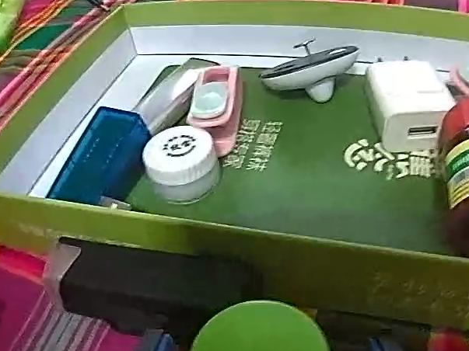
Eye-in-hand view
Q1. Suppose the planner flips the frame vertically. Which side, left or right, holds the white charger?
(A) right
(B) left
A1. (A) right

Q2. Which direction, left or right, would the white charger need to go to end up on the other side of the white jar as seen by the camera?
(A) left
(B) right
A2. (A) left

